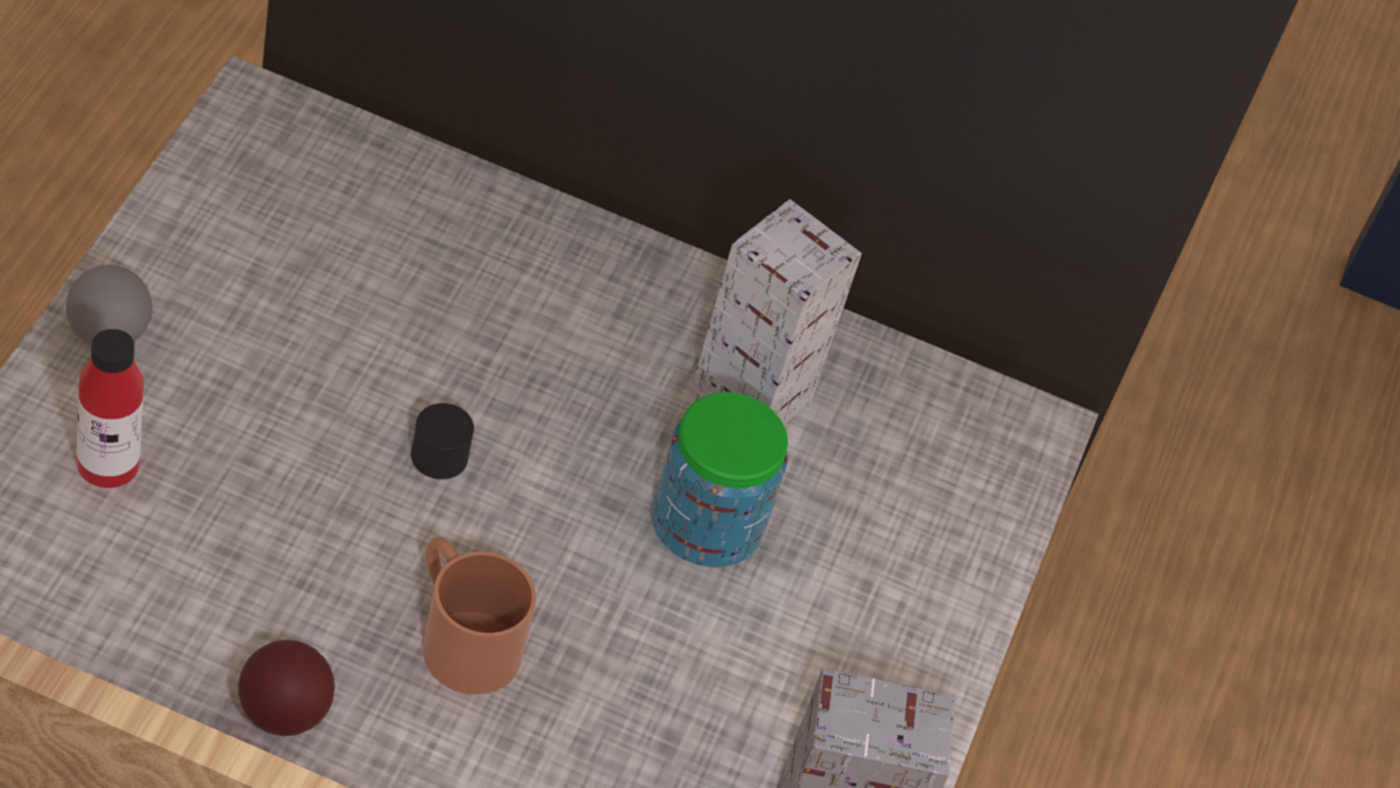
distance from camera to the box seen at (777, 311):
2.19 metres
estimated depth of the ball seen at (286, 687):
2.02 metres
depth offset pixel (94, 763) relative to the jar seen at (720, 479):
-0.73 metres
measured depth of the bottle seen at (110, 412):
2.10 metres
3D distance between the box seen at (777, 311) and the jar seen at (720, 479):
0.14 metres
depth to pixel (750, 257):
2.18 metres
